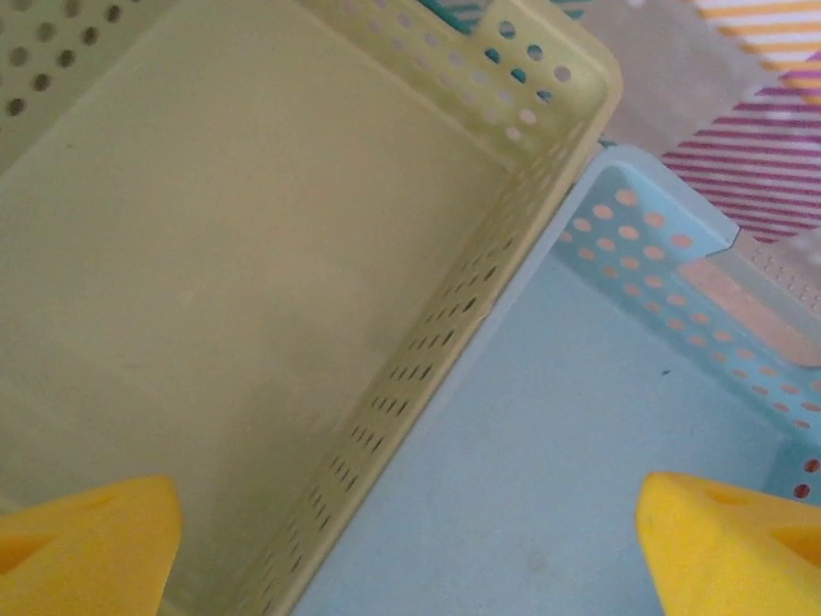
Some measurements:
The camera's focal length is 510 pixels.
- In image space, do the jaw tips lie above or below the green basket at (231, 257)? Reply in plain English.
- In the image, the jaw tips are below the green basket at (231, 257).
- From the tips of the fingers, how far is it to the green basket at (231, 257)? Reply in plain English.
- The distance from the fingertips to the green basket at (231, 257) is 176 mm.
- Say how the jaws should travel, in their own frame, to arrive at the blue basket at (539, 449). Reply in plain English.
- Using the gripper's own axes, the move from the fingertips to the blue basket at (539, 449) is 67 mm right, 99 mm down and 125 mm forward.
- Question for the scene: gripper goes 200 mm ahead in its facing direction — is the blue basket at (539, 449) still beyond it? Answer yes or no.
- No
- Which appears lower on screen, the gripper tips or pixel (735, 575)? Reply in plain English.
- Pixel (735, 575) is lower in the shot.
